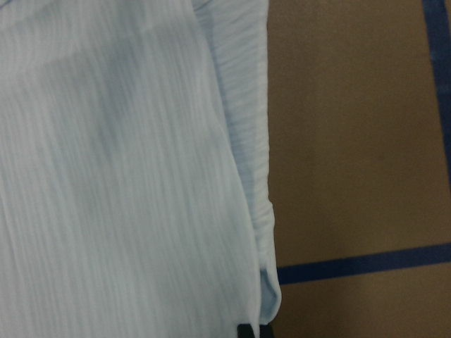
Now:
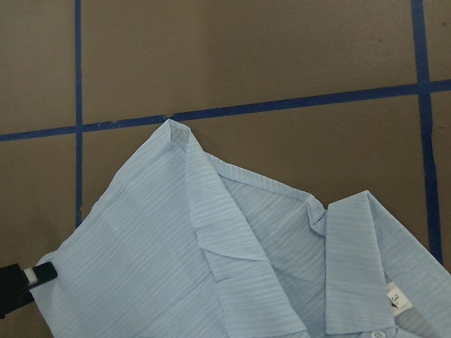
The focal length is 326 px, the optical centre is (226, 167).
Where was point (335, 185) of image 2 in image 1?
out of view
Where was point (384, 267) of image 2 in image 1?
out of view
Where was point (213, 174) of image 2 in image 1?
out of view
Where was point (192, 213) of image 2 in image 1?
out of view
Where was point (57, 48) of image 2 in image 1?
out of view
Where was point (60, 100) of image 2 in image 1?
out of view
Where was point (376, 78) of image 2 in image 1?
[382, 233]
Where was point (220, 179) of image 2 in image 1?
out of view
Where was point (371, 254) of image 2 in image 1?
out of view
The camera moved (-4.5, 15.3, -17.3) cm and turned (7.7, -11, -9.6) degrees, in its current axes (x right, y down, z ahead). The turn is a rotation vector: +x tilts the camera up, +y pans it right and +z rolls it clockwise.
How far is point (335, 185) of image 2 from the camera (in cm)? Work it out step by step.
Same point in image 1: out of view, so can't triangulate
Estimated depth ≈ 31.6 cm
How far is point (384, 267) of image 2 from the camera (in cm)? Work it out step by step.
Same point in image 1: out of view, so can't triangulate
Estimated depth ≈ 29.7 cm
